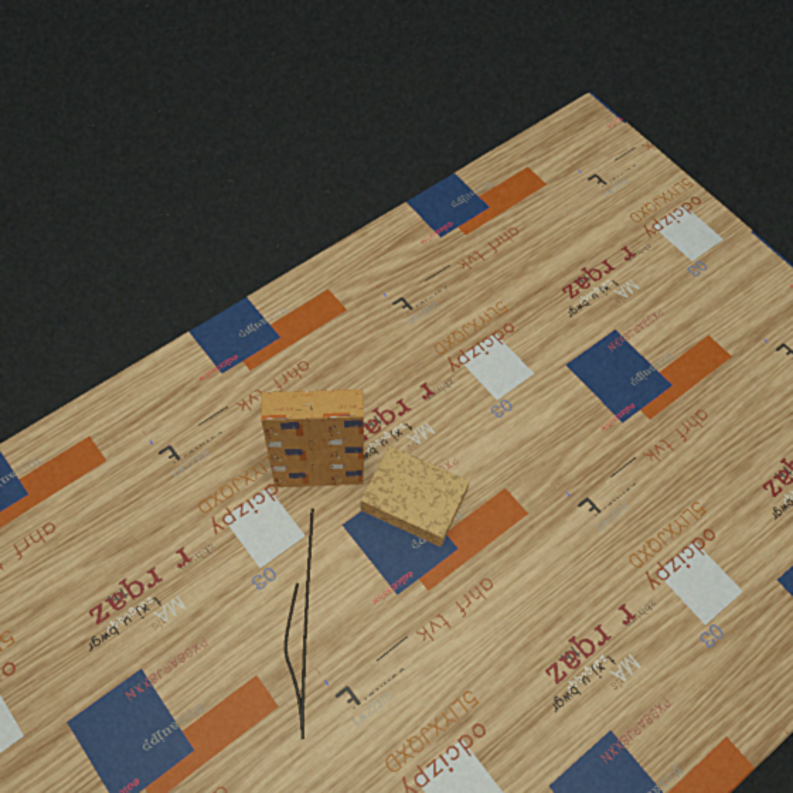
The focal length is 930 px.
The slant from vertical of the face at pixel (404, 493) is 90°.
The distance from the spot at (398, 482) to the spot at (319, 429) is 4.7 inches.
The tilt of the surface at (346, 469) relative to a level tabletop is 90°.
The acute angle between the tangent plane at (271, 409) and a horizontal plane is 0°.
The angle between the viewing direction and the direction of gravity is 28°.
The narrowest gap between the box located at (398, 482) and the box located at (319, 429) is 0.3 inches.
